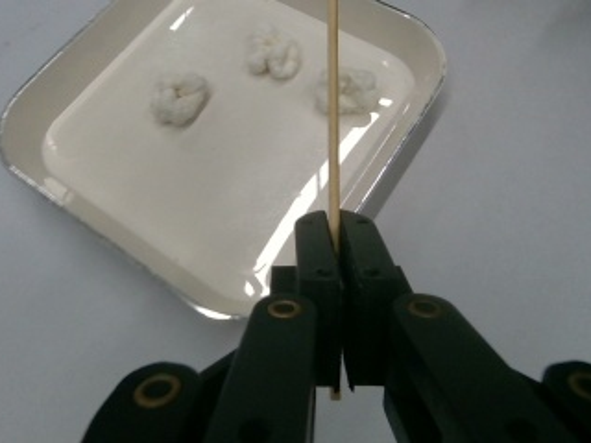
Looking through the camera, the spot at (48, 360) is about 14.8 centimeters away.
Looking through the camera, the spot at (438, 65) is about 16.7 centimeters away.
Looking through the camera, the spot at (176, 24) is about 20.0 centimeters away.
Looking through the camera, the silver-rimmed square metal tray seen at (47, 179) is about 16.7 centimeters away.
Looking through the camera, the spot at (530, 251) is about 15.5 centimeters away.
